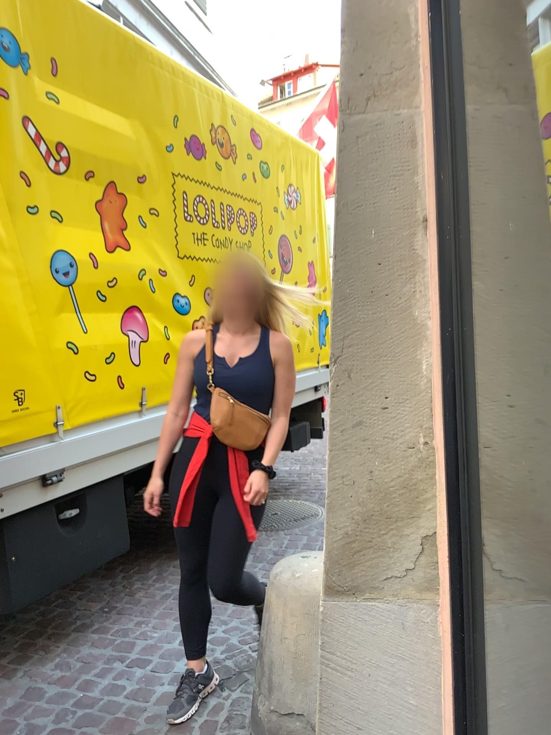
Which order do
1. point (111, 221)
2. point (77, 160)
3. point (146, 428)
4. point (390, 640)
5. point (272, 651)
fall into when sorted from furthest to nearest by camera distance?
point (146, 428) → point (111, 221) → point (77, 160) → point (272, 651) → point (390, 640)

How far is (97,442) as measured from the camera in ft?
8.69

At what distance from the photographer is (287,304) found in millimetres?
2205

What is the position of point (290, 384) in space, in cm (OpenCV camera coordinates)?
(5, 7, 219)

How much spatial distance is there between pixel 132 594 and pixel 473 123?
273 centimetres

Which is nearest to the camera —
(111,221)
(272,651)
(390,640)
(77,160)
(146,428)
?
(390,640)

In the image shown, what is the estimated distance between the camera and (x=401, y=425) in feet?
3.74

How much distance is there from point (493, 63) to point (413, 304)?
17.4 inches

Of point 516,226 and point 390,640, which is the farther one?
point 390,640

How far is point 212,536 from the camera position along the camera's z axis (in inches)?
83.0

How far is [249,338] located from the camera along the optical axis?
2.14 meters

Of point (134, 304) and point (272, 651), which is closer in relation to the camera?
point (272, 651)

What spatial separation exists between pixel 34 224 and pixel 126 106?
884 millimetres

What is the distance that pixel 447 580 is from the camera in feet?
3.40

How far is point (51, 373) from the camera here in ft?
7.87

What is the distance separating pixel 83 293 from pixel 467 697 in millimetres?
2116

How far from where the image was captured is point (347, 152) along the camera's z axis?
1.17m

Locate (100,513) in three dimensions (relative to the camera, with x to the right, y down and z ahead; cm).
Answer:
(-78, 66, 271)

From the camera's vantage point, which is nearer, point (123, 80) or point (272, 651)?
point (272, 651)

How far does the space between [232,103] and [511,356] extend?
3353 millimetres

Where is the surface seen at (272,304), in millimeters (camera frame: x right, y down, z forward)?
(-14, -215, 2162)

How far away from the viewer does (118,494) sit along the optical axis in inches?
111

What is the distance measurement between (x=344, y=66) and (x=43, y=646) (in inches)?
98.5
